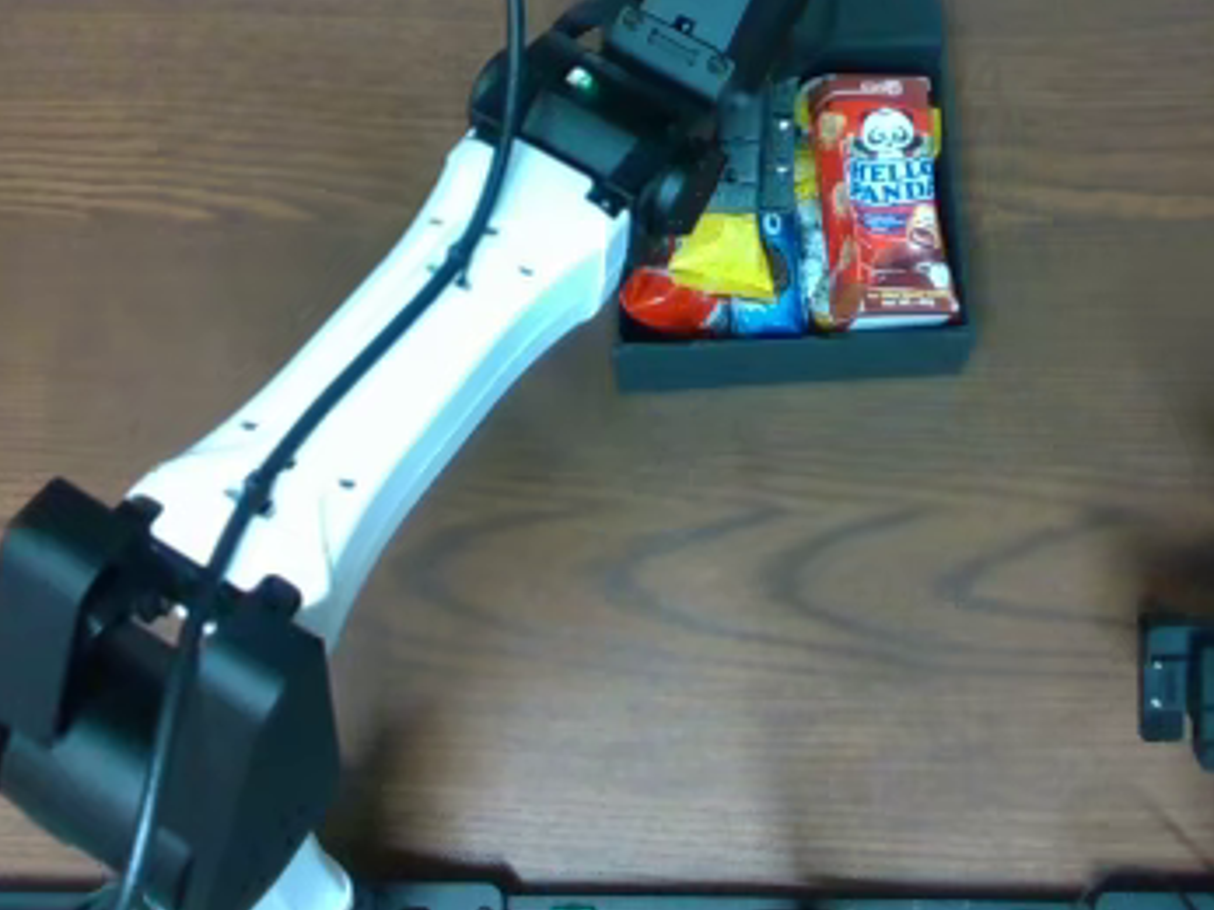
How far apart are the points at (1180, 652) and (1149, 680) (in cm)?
2.0
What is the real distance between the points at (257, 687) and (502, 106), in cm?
21.5
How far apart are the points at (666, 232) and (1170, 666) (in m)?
0.35
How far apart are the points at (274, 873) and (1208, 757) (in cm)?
44.1
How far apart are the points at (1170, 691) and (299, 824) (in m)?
0.43
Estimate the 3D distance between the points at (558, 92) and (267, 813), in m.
0.25
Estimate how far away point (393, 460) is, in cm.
47.0
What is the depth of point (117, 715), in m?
0.47
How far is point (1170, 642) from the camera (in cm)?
74.7
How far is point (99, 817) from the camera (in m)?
0.46
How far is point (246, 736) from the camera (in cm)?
42.2
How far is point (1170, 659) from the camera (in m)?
0.75
